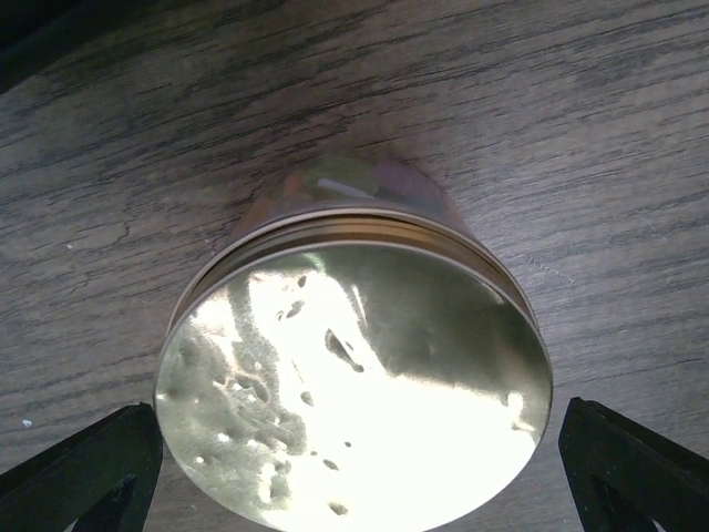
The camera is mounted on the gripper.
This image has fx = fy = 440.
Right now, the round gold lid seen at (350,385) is 0.017 metres from the gripper tips.
